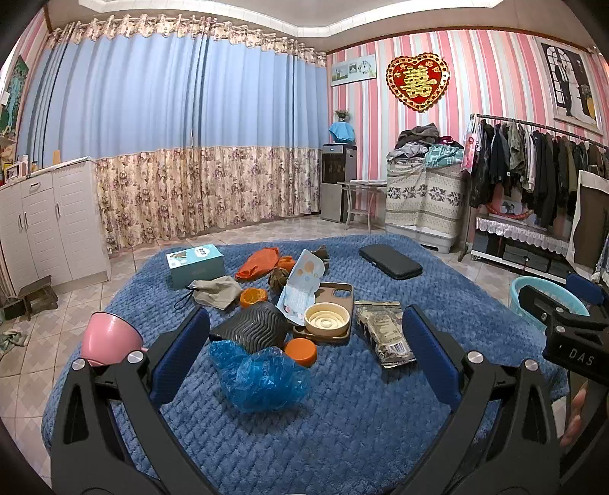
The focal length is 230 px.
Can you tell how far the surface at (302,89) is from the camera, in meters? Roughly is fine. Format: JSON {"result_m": 2.70}
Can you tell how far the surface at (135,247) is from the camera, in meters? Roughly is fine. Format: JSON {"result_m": 1.92}
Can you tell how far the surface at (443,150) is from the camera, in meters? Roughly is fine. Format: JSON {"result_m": 1.78}
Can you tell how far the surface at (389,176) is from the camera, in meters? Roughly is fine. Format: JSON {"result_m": 2.21}
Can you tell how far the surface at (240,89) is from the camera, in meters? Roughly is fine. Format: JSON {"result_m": 2.19}
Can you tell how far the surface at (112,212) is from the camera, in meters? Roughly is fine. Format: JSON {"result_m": 1.65}
